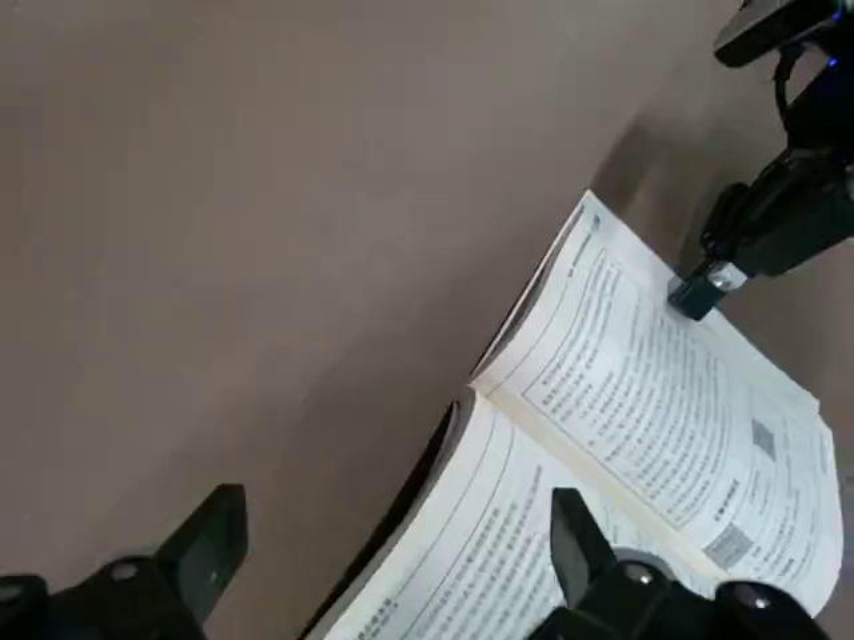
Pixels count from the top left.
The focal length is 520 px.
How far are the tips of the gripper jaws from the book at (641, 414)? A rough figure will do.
Distance is 17 centimetres.
